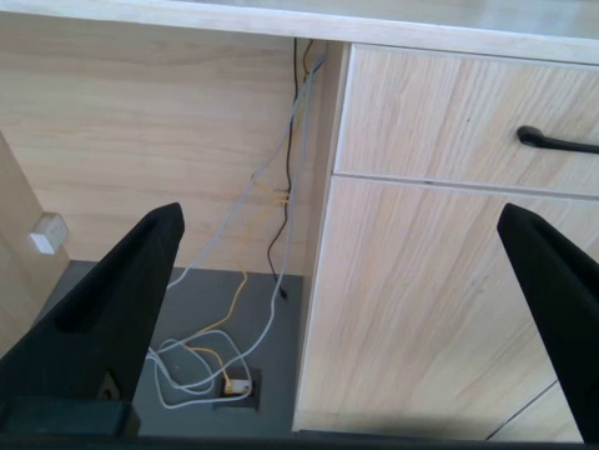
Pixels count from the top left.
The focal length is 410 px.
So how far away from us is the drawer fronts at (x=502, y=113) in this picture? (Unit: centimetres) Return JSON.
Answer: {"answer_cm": 34.5}
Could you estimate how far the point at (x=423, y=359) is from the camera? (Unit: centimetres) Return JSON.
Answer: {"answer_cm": 62.1}
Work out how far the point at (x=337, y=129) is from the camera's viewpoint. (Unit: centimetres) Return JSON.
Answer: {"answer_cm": 37.7}
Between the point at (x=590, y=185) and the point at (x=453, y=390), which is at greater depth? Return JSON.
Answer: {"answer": "point at (x=453, y=390)"}
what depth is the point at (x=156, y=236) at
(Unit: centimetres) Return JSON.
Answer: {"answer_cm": 11.4}
